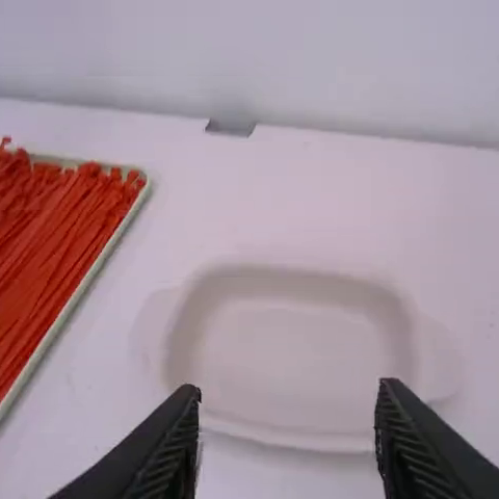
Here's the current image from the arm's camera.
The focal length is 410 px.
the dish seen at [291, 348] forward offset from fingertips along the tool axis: 19.8 centimetres.
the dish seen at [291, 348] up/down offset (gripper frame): Down by 14.4 centimetres.
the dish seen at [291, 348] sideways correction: Right by 0.1 centimetres.
